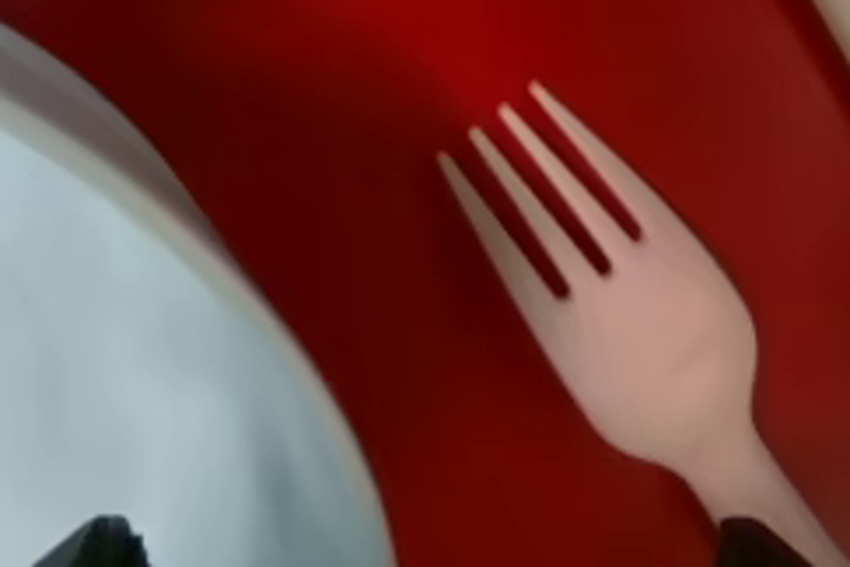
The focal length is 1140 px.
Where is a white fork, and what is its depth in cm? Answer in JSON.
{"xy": [648, 341], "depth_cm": 15.0}
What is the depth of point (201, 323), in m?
0.127
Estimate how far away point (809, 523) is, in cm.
16.5
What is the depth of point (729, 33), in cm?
15.4
